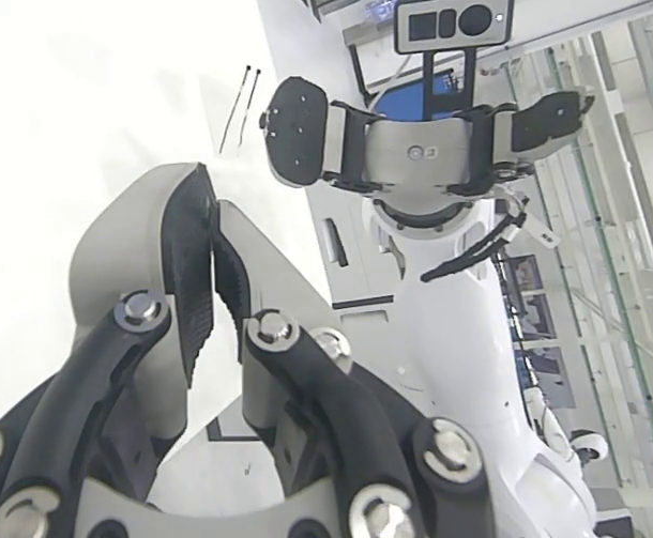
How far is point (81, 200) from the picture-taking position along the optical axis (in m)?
0.275

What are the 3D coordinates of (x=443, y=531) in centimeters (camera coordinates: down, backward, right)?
(3.4, -7.5, 1.4)

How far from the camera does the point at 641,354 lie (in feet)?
15.731

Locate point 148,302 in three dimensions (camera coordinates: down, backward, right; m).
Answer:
(0.007, -0.087, -0.033)

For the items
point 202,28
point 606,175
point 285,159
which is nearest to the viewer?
point 285,159

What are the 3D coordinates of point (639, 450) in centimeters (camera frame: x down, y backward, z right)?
(144.8, -493.3, 249.4)

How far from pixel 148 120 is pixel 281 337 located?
0.333 metres

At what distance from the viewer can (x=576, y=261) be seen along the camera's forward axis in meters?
4.880

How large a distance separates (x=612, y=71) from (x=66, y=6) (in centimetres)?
503.8

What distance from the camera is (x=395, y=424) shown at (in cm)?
8.5

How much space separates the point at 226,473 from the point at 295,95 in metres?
1.601

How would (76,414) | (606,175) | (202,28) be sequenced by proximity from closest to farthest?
1. (76,414)
2. (202,28)
3. (606,175)

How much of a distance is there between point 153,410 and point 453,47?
29.7cm

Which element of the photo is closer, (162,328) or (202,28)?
(162,328)

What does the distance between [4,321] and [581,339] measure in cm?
522.4

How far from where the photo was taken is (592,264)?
4.826m

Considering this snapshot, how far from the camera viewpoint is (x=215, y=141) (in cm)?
47.9

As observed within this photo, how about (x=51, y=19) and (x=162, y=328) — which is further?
(x=51, y=19)

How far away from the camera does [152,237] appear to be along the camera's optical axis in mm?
94

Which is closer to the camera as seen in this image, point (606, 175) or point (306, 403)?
point (306, 403)

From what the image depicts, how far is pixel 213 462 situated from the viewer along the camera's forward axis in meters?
1.576

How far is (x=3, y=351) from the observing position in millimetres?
208

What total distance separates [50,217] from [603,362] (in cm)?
529.9
